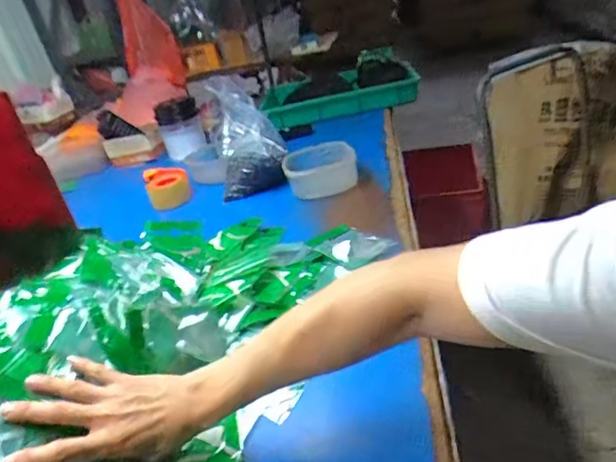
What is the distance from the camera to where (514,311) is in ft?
0.96

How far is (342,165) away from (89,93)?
1.58 meters

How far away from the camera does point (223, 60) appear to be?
225.0cm

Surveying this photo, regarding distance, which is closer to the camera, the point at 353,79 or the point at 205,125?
the point at 205,125

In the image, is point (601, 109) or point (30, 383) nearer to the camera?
point (30, 383)

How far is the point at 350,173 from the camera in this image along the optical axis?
1.04 meters

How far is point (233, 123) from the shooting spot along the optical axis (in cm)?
122.6

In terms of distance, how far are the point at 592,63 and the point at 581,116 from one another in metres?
0.19

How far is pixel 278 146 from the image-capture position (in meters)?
1.16

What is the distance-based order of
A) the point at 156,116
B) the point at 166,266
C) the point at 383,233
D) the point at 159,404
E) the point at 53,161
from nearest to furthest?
the point at 159,404 → the point at 166,266 → the point at 383,233 → the point at 156,116 → the point at 53,161

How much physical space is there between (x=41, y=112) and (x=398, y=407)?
1732 mm

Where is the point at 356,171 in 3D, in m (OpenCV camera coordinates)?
(0.115, -0.140, 1.071)

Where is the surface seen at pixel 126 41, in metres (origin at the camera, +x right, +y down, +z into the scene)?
(-0.761, -0.795, 1.905)

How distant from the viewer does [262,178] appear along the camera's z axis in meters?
1.08

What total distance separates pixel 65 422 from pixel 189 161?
1.05 meters

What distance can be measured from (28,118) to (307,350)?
1.74m

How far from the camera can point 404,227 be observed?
82.9 cm

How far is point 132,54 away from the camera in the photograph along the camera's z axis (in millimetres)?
1940

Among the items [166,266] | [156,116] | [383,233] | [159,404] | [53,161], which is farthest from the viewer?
[53,161]

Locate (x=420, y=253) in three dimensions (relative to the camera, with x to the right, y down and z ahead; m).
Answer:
(0.096, 0.019, 0.387)

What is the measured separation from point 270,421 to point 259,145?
750 mm

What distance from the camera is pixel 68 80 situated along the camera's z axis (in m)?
2.04

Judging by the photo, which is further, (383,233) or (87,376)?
(383,233)
